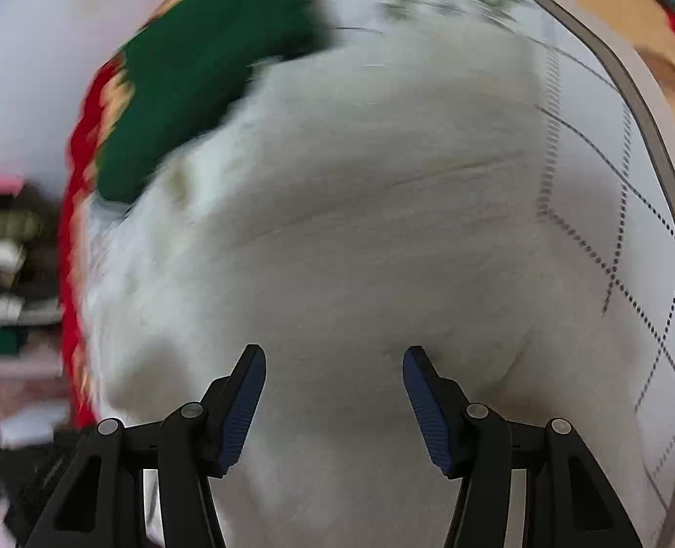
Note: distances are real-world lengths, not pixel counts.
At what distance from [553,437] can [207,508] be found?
8.5 cm

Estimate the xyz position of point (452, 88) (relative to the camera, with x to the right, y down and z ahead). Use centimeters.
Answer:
(6.7, -10.7, 14.2)

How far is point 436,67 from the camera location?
14.6 centimetres

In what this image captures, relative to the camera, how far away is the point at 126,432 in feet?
0.200

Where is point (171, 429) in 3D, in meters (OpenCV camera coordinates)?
(-0.045, 0.042, 0.065)

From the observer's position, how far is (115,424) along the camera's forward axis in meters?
0.060

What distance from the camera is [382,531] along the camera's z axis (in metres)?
0.117

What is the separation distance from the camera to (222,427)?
7.1 centimetres

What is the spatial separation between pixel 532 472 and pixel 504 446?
0.015 meters

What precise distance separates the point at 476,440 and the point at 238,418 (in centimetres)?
6.9

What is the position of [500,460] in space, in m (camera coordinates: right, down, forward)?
(0.040, 0.045, 0.055)

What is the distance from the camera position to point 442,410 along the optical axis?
78 millimetres

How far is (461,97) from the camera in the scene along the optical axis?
0.457 feet

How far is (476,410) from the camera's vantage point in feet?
0.242

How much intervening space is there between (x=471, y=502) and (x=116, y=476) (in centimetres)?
7.9

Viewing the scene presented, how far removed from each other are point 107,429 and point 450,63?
23.4cm

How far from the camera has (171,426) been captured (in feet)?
0.216
